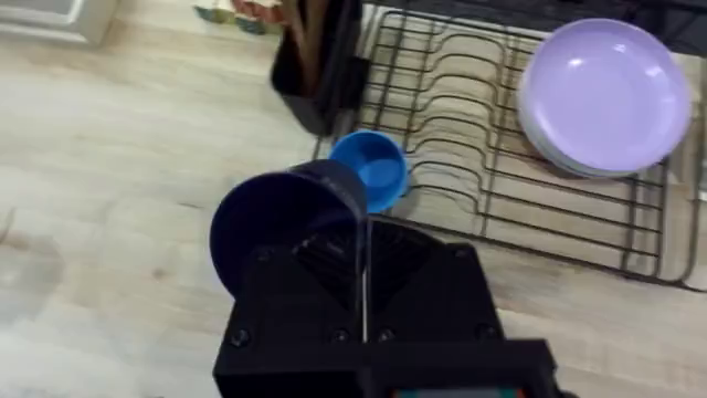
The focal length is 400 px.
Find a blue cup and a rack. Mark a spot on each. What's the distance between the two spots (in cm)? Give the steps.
Blue cup: pixel (367, 150), depth ~ 40.6 cm
Rack: pixel (489, 195), depth ~ 47.9 cm
Gap across the image ~ 15.3 cm
Depth gap = 47.9 - 40.6 = 7.3 cm
Total distance = sqrt(gap across the image**2 + depth gap**2) = sqrt(15.3**2 + 7.3**2) = 17.0 cm
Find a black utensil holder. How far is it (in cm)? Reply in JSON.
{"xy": [315, 110], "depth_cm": 39.3}
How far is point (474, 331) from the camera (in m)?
0.120
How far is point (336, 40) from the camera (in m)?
0.394
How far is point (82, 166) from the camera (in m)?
0.503
